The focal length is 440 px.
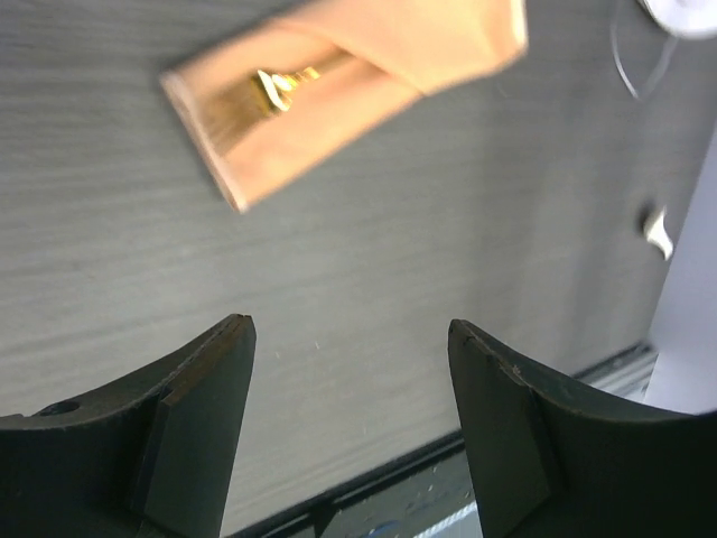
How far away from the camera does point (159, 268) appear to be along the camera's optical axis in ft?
0.919

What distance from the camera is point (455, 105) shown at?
355 millimetres

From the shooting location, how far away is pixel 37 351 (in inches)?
10.23

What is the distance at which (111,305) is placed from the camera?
0.895ft

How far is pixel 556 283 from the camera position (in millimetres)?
518

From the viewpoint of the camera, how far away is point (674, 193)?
23.33 inches

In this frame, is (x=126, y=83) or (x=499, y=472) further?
(x=126, y=83)

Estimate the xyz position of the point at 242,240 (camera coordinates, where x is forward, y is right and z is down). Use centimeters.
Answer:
(30.2, -8.0, -2.1)

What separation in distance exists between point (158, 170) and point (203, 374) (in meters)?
0.200

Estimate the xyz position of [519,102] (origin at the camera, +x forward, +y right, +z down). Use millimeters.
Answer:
(389, 142, -150)

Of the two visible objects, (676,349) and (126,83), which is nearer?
(126,83)

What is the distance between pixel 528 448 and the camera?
3.21 inches

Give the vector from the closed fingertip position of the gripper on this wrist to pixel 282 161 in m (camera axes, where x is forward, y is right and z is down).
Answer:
(0.132, -0.046, -0.088)

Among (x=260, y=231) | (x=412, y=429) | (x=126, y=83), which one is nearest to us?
(x=126, y=83)

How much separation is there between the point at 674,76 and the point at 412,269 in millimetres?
399

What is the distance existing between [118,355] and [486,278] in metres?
0.334

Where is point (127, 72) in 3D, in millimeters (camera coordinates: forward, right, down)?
(235, -126, -108)

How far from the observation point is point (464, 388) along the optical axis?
0.419 feet

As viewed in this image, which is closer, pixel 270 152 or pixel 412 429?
pixel 270 152

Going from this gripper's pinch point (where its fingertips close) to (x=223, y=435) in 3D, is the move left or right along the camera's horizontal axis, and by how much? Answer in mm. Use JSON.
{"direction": "left", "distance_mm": 32}

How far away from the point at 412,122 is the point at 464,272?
0.159 meters

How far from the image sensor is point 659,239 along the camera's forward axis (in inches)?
23.60

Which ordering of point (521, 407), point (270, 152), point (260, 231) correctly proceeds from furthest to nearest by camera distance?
point (260, 231) → point (270, 152) → point (521, 407)

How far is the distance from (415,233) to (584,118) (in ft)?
0.742

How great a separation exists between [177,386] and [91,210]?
208mm

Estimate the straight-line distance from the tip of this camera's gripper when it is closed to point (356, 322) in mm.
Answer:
232

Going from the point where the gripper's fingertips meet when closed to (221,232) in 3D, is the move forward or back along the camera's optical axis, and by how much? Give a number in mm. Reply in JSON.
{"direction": "forward", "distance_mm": 143}
